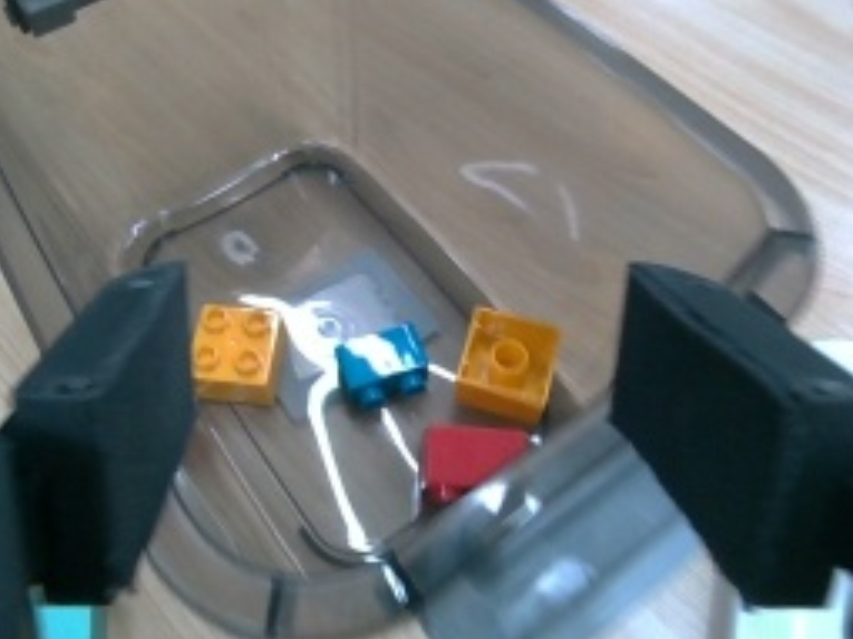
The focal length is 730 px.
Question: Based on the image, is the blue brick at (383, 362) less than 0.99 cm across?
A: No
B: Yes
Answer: A

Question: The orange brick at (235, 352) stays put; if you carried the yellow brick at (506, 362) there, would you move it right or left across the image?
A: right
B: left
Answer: B

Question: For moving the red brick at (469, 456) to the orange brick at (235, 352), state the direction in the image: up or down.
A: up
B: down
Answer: A

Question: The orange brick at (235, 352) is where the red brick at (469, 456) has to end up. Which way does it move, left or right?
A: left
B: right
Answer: A

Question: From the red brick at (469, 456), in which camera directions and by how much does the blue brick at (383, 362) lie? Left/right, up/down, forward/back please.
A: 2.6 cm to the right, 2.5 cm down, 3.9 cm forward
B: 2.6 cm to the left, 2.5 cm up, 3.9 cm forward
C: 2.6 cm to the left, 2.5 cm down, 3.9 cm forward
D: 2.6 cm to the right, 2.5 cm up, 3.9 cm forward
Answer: B

